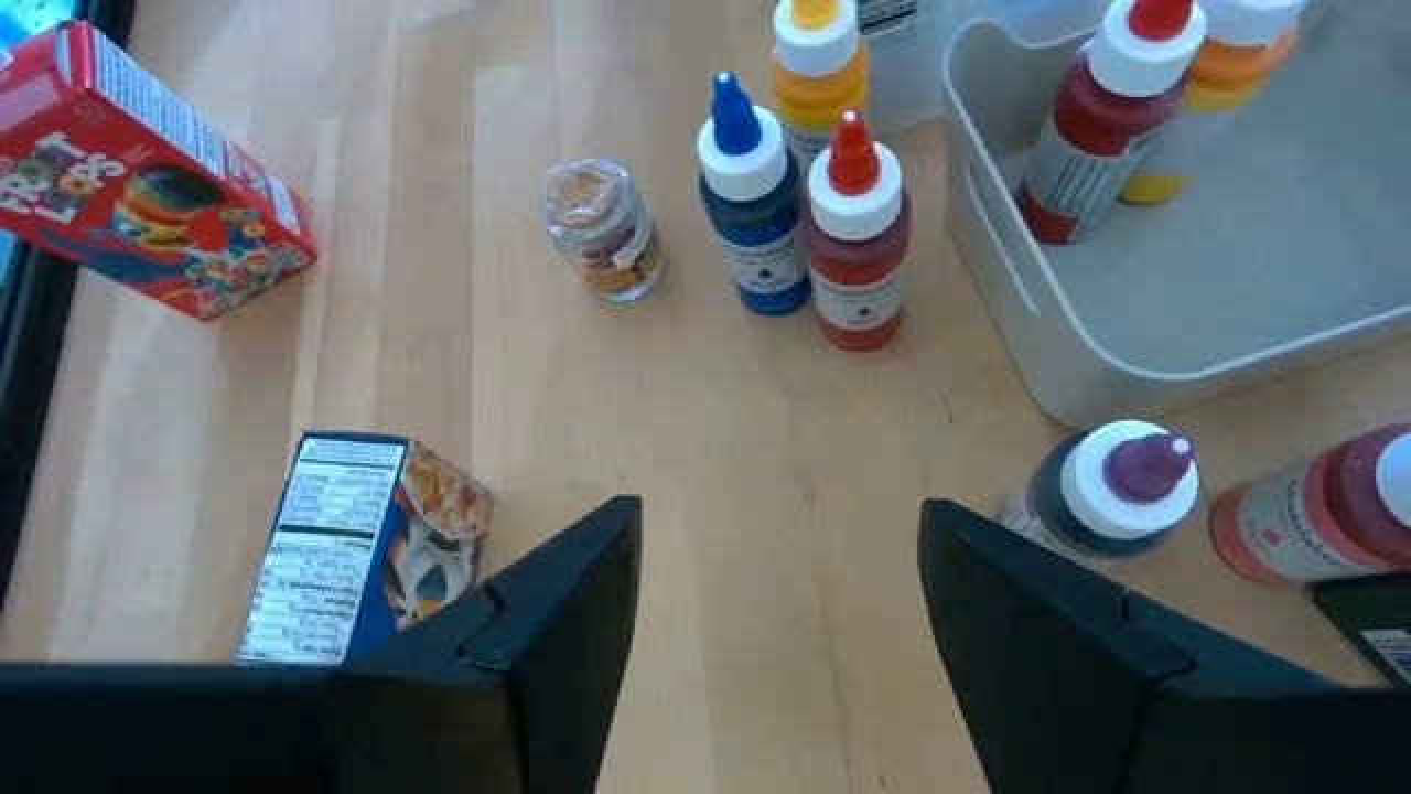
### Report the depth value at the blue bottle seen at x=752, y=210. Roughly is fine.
~23 centimetres

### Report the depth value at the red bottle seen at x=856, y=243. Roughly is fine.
~22 centimetres

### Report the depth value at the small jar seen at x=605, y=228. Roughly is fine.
~28 centimetres

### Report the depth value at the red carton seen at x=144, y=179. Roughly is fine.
~29 centimetres

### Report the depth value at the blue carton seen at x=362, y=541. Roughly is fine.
~22 centimetres

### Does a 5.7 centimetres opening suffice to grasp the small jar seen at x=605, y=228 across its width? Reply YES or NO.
YES

